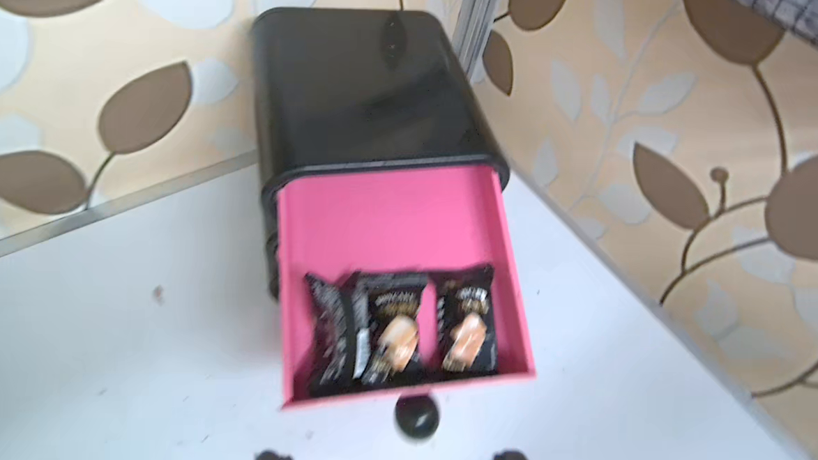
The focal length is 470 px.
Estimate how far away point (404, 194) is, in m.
0.375
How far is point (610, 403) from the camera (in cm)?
45.2
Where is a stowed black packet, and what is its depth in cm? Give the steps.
Location: (466, 332)
Endpoints: (437, 321), (494, 319)
Size in the image = √((494 − 437)² + (321 − 319)²) = 57 px
Physical size ≈ 4.1 cm
Depth = focal length × physical size / size in the image = 470 × 4.1 / 57 = 33.8 cm
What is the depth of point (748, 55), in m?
0.432
